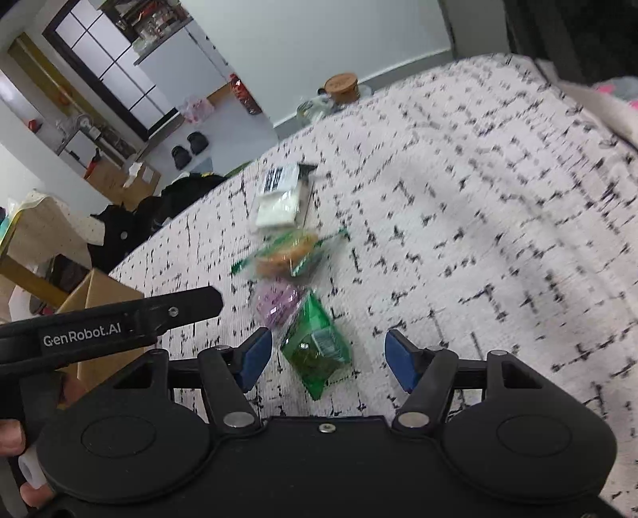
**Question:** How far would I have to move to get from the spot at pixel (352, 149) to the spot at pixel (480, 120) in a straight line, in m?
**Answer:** 0.129 m.

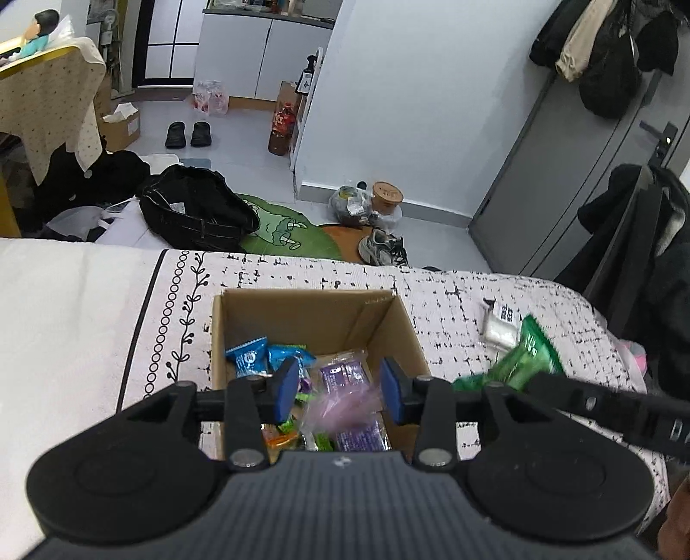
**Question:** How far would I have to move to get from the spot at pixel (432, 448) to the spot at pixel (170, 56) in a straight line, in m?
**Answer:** 3.156 m.

